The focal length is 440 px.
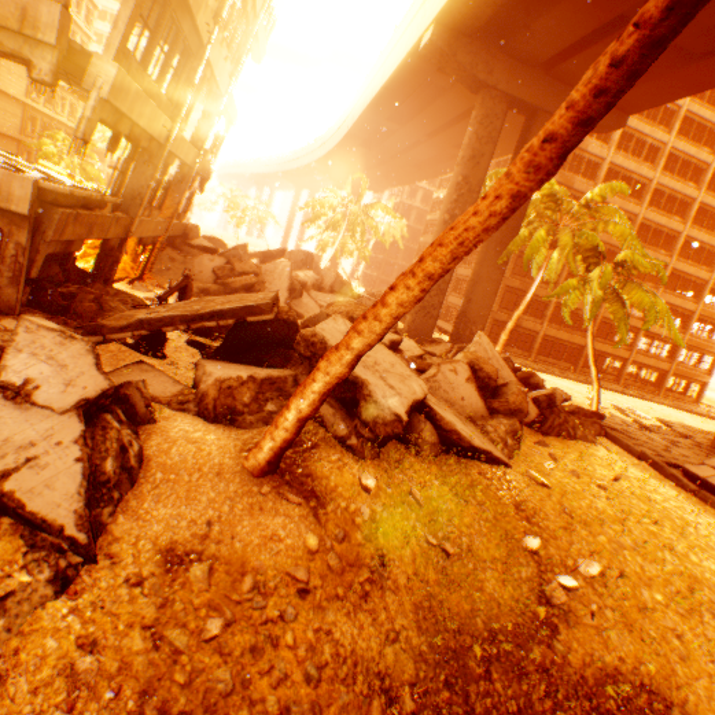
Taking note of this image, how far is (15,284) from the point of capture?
339 inches

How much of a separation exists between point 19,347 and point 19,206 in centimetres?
391

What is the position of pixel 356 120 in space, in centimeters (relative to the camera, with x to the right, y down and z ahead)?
(-10, -2087, 3774)

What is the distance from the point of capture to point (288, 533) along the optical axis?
639cm

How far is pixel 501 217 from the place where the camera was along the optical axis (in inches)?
143

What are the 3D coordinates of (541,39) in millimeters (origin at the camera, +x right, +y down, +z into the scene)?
(8015, -13891, 18522)

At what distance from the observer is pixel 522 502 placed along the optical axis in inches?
357

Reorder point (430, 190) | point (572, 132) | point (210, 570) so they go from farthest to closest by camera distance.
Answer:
1. point (430, 190)
2. point (210, 570)
3. point (572, 132)

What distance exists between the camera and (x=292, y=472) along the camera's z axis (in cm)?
711

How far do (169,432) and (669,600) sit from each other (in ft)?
30.7

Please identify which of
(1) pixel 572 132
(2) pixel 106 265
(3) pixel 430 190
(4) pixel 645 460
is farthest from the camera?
(3) pixel 430 190

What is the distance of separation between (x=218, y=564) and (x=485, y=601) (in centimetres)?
411

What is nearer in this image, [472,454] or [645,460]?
[472,454]

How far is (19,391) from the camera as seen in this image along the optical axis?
564 cm

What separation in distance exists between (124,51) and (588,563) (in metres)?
13.2

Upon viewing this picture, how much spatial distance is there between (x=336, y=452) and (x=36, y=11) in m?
9.22

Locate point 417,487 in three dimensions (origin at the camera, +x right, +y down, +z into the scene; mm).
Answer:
(1067, 2278, 7807)

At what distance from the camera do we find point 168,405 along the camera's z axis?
7869mm

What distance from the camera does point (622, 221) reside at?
21.9m

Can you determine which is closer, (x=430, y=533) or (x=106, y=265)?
(x=430, y=533)

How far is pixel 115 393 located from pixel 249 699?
4.45 m

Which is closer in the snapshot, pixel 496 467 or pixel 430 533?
pixel 430 533

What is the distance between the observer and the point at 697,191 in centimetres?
3754
